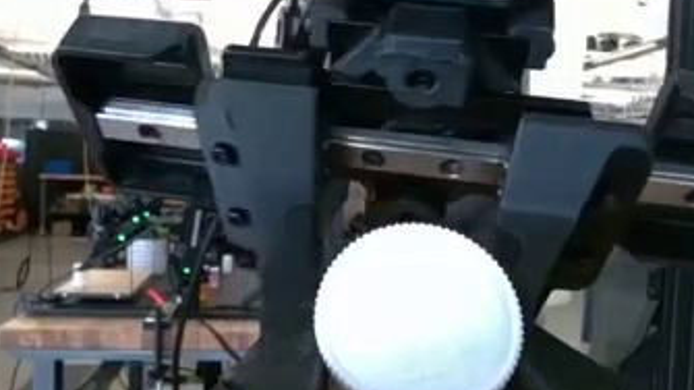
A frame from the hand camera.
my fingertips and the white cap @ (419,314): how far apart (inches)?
1.1in
